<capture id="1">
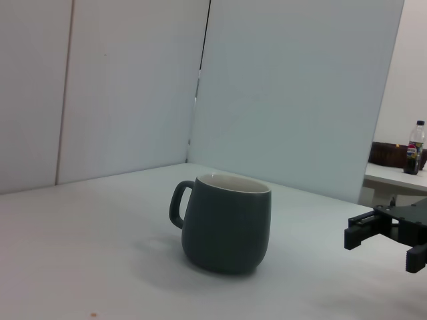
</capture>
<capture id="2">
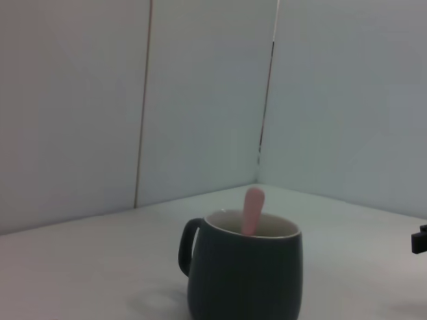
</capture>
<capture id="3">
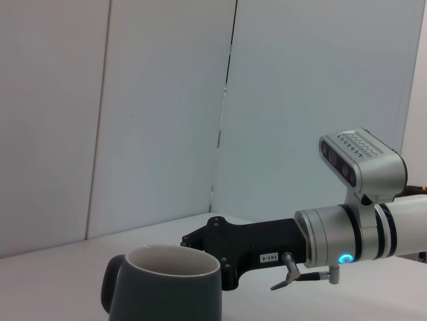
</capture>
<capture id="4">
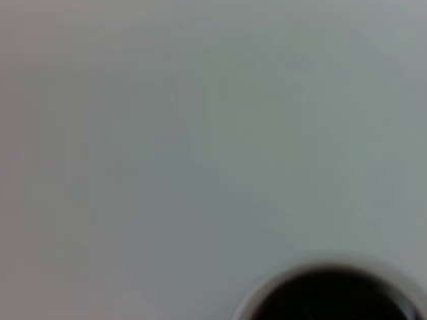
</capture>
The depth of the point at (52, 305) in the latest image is 34.9 centimeters.
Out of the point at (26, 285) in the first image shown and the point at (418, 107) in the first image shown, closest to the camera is the point at (26, 285) in the first image shown.
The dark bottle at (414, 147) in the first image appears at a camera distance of 167.2 centimeters.
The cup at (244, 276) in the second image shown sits 31.4 centimeters from the camera.
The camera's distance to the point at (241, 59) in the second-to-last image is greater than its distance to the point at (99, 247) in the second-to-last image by 34.3 centimeters.
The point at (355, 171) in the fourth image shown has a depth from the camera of 32.6 centimeters.
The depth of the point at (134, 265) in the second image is 45.0 centimeters.
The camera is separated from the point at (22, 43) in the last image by 40.5 centimeters.
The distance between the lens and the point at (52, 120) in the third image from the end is 52.5 centimeters.
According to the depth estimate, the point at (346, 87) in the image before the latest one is 86.1 centimeters from the camera.
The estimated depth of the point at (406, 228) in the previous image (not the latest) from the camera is 39.8 centimeters.
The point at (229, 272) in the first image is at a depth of 41.0 centimeters.
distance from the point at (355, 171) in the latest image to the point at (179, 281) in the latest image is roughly 11.0 centimeters
